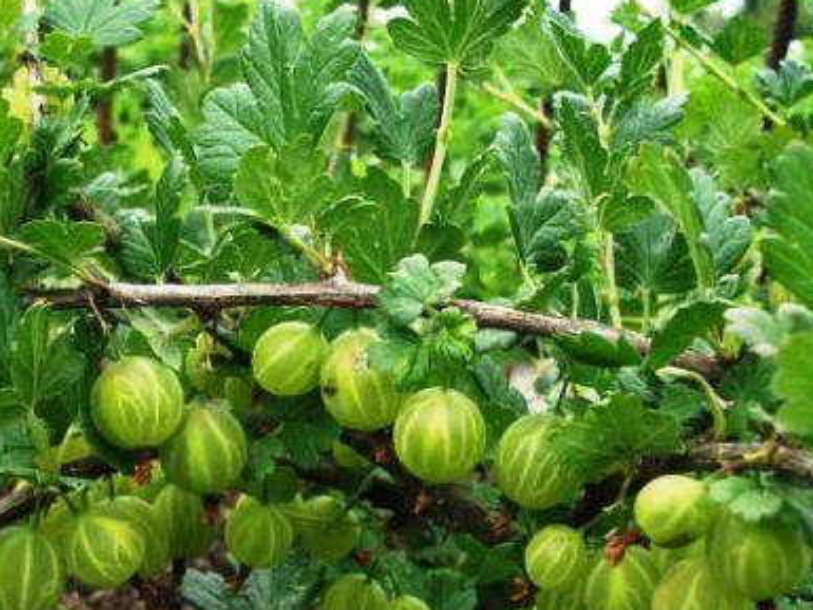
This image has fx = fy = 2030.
> I'd like to know the width of the ripening gooseberry at 759,556. Report lengths in m.
0.019 m
> In terms of depth, which comes first from the camera: the ripening gooseberry at 759,556 or the horizontal branch at 231,296?
the ripening gooseberry
